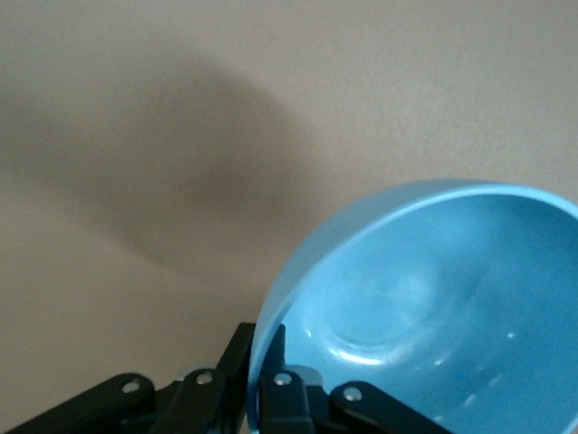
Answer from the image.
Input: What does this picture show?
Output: A black gripper has its fingers on either side of the rim of a light blue bowl, with a plain pale surface behind it.
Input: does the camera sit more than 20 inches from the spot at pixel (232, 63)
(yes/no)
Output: No.
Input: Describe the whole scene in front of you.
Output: A shiny light blue bowl is tilted so that its inside can be seen, and it runs off the right side of the view. My black gripper fingers, fitted with metal screws, are at its rim near the bottom. The background is a plain beige or greyish surface with a blurry shadow on the left.
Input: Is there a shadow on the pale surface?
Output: Yes, there is a soft, dark shadow on it.
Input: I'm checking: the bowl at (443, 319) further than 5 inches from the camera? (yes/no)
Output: Yes.
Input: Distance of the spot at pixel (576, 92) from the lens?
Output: 11.6 inches.
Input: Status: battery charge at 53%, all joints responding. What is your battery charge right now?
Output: My battery charge is at 53%.
